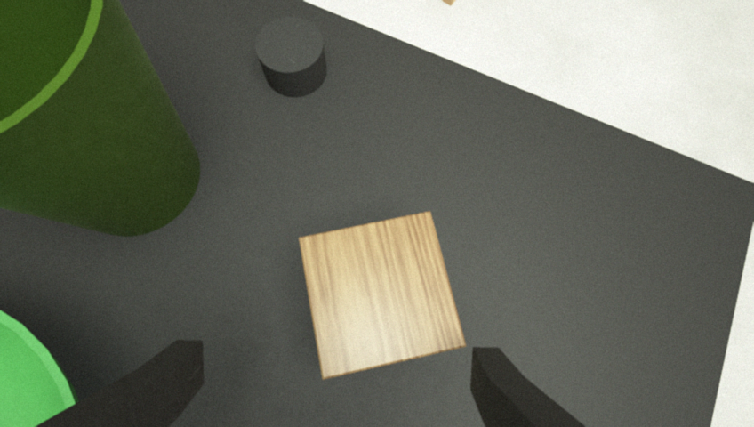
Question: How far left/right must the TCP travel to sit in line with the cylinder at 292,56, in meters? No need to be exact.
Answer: 0.03 m left

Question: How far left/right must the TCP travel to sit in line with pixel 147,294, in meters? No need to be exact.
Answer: 0.09 m left

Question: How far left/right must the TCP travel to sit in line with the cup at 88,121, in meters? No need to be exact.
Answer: 0.07 m left

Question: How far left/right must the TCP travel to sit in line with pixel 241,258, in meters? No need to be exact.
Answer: 0.05 m left

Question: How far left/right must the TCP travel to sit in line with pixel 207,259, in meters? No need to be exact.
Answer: 0.07 m left

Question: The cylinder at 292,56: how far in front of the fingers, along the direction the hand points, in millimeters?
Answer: 99 mm

